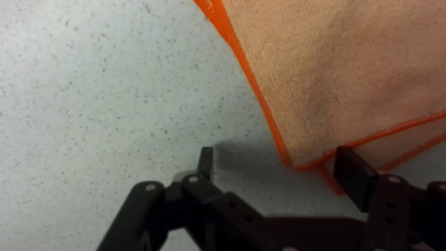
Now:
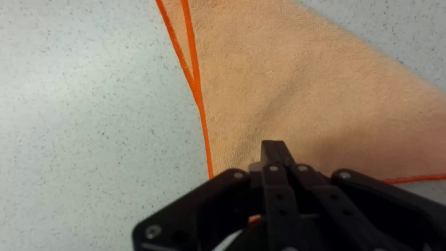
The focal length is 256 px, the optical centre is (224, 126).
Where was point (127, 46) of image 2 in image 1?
out of view
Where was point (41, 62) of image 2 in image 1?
out of view
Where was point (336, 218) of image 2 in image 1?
on the gripper
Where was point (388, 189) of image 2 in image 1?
on the gripper
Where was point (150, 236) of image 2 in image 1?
on the gripper
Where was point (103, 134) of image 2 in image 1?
[67, 22]
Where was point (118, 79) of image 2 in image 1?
out of view
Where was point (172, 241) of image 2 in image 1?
on the gripper
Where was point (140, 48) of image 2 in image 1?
out of view
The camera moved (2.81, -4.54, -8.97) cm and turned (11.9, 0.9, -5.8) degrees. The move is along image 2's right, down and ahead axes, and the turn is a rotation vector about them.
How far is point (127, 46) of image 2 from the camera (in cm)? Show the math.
Match in image 1: out of view, so can't triangulate
Depth ~ 23.5 cm
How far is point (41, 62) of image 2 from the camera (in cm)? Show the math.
Match in image 1: out of view, so can't triangulate
Depth ~ 24.4 cm
